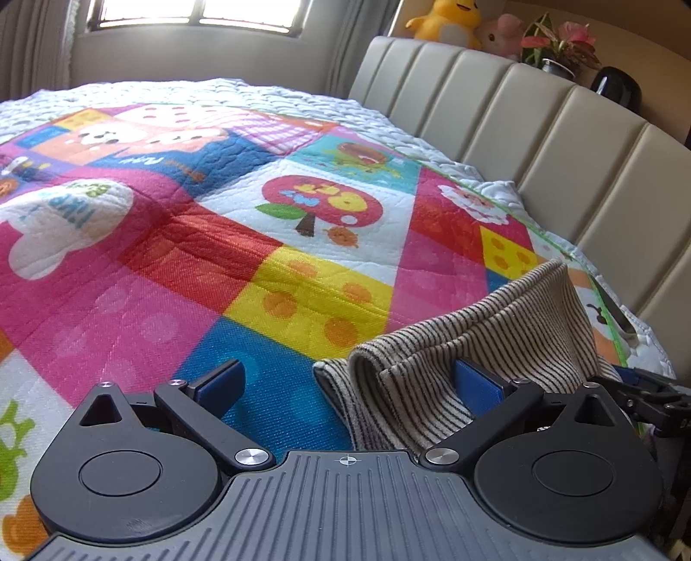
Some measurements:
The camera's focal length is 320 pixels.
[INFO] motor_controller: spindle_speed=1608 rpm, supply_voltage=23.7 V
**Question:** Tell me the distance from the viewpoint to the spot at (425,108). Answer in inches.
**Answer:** 31.8

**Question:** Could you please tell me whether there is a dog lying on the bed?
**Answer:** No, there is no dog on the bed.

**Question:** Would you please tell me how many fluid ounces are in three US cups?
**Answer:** Three US cups contain 24 US fluid ounces.

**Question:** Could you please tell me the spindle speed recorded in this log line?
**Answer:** The recorded spindle speed is 1608 rpm.

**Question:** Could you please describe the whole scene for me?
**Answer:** A bed covered with a colourful patchwork quilt stands beside a padded beige headboard, with a window in the background. Soft toys and pink flowers sit on a shelf behind the headboard. In the foreground, a dark two-jawed gripper is at a striped piece of fabric.

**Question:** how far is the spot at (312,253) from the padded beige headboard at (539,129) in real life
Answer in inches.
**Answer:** 23.4

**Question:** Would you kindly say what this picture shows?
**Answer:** It shows a bed with a bright, patterned cover, with a striped cloth held at its edge by a dark gripper.

